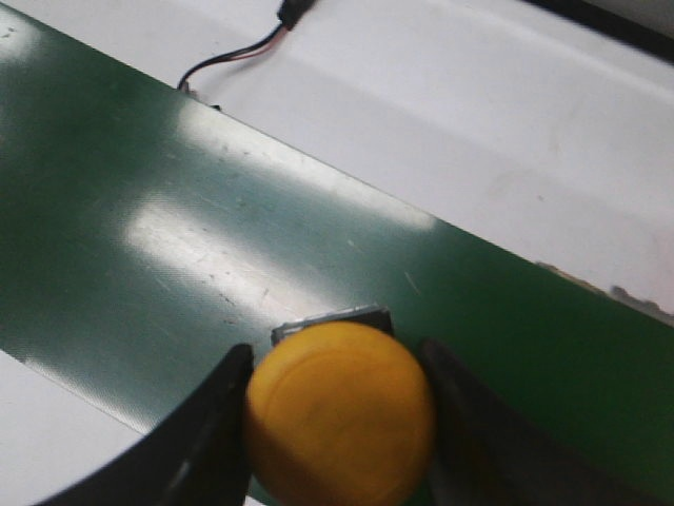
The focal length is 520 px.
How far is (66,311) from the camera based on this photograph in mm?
243

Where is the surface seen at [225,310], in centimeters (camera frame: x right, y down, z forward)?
(-4.9, 3.2, 23.8)

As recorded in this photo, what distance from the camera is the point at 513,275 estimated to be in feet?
0.76

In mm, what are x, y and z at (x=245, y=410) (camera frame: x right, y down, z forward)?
(-16, 30, 93)

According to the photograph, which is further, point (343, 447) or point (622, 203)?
point (622, 203)

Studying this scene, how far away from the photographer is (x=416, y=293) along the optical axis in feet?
0.77

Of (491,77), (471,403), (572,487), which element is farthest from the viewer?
(491,77)

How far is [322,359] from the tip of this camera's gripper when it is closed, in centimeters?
2.4

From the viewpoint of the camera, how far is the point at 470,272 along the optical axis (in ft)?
0.77

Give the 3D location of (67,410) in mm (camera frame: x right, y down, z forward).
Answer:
(-155, 99, 304)

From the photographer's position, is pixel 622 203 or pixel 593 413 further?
pixel 622 203

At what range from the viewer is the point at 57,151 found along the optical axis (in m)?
0.26

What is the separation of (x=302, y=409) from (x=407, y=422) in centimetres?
1.9

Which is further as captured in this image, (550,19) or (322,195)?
(550,19)

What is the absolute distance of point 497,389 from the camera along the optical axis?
22.4cm

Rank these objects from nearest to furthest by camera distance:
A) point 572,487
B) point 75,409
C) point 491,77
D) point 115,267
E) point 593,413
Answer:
1. point 572,487
2. point 593,413
3. point 115,267
4. point 75,409
5. point 491,77

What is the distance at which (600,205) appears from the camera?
309 millimetres

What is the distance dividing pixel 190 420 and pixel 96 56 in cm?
24.6

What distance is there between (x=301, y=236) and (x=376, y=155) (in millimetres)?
103

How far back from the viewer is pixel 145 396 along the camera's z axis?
0.763 ft

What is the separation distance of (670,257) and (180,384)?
0.28 meters

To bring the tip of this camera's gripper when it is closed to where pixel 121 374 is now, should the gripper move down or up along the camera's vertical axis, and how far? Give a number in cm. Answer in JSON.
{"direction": "down", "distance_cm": 2.8}

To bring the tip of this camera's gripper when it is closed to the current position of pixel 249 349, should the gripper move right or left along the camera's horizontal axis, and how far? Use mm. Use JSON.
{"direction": "left", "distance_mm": 21}

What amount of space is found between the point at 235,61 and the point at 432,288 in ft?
0.68

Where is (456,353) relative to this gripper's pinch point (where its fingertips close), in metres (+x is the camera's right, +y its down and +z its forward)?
(0.051, 0.017, 0.111)

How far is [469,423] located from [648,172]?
0.967 ft

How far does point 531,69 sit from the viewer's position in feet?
1.09
